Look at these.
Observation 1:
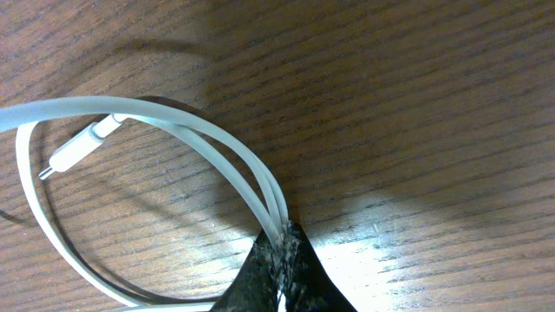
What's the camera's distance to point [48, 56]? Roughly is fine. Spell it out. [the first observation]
three inches
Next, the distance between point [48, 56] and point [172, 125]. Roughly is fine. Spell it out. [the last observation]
two inches
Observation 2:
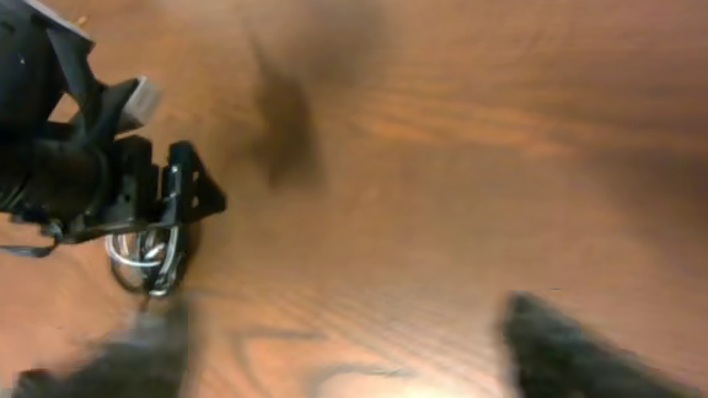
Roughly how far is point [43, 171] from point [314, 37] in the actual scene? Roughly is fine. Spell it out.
twelve inches
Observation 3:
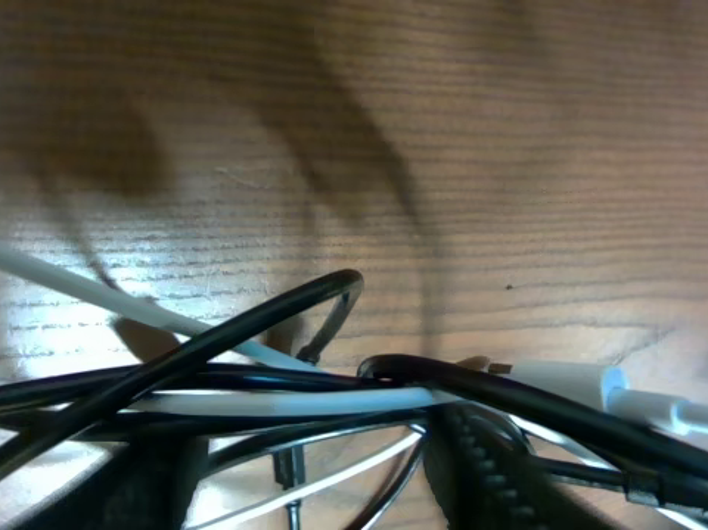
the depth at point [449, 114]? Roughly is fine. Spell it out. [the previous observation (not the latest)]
thirteen inches
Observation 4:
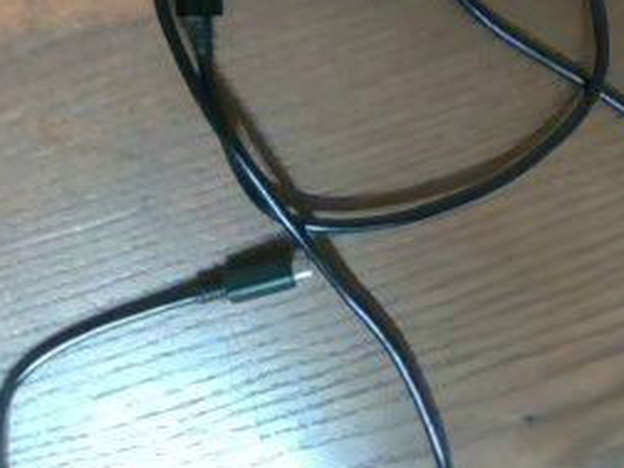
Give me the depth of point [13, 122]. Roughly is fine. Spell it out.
ten inches
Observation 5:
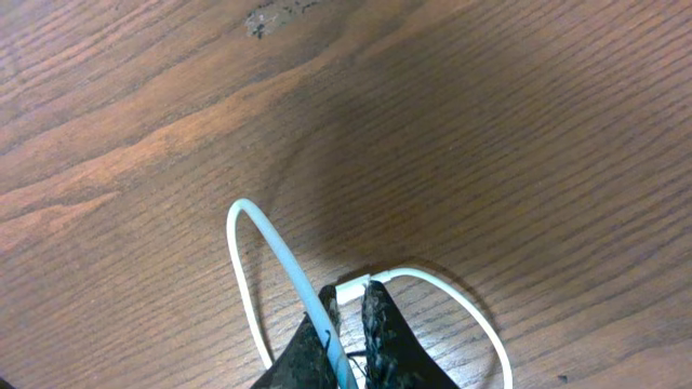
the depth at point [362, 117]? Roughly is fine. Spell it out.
six inches
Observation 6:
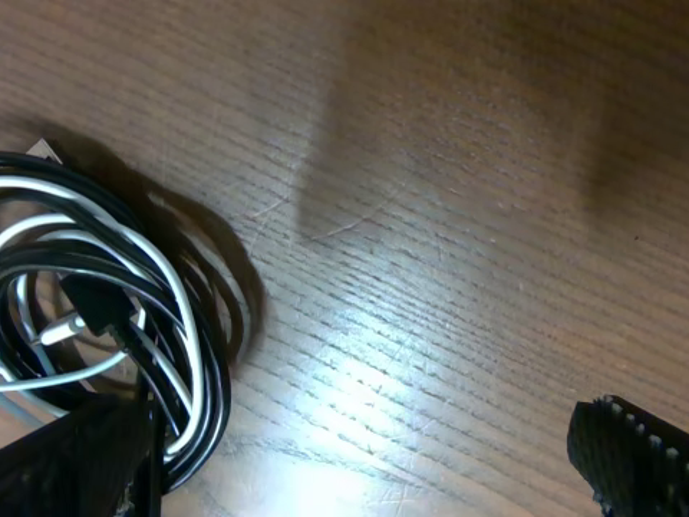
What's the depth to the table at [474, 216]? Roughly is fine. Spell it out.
five inches
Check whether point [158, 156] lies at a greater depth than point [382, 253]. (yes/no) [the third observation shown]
no
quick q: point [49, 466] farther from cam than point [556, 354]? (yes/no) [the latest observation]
no
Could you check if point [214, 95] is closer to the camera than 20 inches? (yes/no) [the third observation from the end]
yes
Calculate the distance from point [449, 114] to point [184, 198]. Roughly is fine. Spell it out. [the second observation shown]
nine inches
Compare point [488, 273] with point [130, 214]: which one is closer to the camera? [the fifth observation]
point [488, 273]
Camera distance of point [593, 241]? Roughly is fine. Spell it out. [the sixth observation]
five inches
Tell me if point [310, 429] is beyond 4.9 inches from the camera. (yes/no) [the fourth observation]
yes
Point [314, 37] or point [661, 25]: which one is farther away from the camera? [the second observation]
point [314, 37]
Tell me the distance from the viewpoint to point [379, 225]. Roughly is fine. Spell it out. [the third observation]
six inches
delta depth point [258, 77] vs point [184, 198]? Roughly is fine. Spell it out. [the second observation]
seven inches
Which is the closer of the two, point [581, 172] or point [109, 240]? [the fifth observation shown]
point [581, 172]
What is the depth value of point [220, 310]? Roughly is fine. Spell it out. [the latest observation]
six inches
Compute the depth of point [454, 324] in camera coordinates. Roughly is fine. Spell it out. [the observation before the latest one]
six inches
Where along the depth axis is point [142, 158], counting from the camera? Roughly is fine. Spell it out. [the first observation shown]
four inches
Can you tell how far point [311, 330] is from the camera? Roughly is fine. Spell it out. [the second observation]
thirteen inches
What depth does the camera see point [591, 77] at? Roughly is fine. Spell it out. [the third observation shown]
seven inches
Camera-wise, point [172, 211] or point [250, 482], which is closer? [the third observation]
point [172, 211]
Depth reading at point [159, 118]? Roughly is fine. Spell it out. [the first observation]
three inches
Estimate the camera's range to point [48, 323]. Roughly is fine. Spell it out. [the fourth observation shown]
ten inches
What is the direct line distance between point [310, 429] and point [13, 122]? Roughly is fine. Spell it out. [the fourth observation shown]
five inches
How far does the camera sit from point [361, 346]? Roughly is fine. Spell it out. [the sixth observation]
six inches
